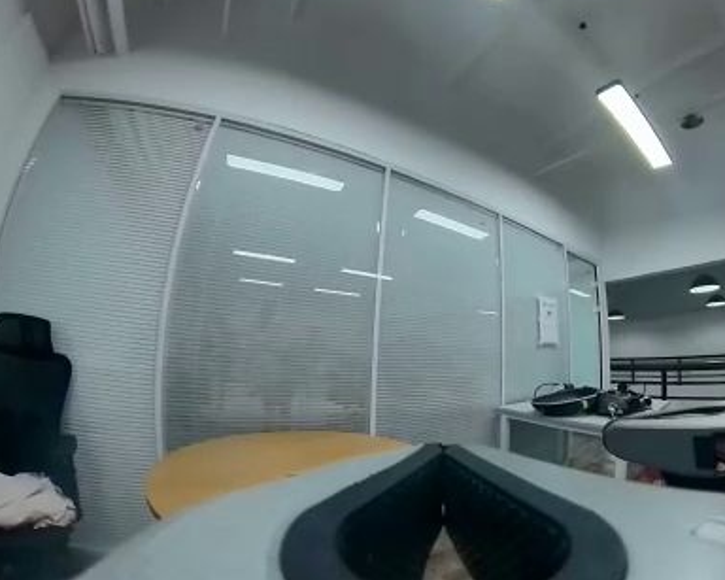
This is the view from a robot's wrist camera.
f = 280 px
From the viewpoint of this photo, pixel (488,116) is 8.2 feet away.
From the viewpoint of this photo, the table near (244,456) is 3.2 feet away.
Checking pixel (552,265) against pixel (457,288), the one with less depth is pixel (457,288).
Out of pixel (544,138) and pixel (304,155), the one further from the camera is pixel (544,138).
Pixel (335,272) appears at a camera distance of 5.4 feet.
The distance separating pixel (544,138) and the table near (244,456) is roughly 12.5 feet.
